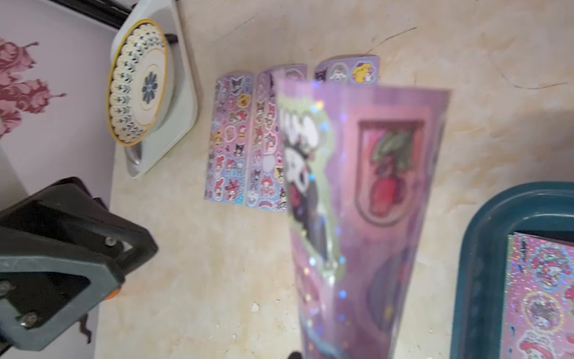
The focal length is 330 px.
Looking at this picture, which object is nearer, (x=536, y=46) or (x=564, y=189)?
(x=564, y=189)

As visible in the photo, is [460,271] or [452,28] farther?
[452,28]

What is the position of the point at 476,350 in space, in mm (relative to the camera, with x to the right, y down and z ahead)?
(145, 121, 226)

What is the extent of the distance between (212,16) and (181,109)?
14.6 cm

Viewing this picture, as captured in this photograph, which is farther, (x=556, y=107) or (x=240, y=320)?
(x=240, y=320)

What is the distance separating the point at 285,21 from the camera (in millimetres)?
431

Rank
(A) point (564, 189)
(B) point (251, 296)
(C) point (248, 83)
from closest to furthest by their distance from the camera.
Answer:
1. (A) point (564, 189)
2. (B) point (251, 296)
3. (C) point (248, 83)

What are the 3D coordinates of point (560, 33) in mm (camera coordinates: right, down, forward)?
(212, -106, 222)

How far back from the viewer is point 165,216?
22.90 inches

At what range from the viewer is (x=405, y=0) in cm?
31.6

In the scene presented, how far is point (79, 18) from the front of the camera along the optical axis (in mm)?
743

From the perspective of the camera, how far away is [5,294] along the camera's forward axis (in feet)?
0.63

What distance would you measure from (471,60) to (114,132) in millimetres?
608

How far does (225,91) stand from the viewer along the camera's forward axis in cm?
49.5

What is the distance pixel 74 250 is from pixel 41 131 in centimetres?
64.5

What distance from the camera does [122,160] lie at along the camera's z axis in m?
0.70

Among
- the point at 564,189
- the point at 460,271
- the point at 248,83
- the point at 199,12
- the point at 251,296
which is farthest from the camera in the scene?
the point at 199,12

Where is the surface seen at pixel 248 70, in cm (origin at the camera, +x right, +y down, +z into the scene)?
(-5.0, -14.3, 47.3)

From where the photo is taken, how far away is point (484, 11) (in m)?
0.26

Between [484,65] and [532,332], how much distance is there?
0.665 feet

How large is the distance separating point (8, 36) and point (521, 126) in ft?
2.72

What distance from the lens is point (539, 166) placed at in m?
0.23

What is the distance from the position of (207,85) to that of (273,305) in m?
0.33
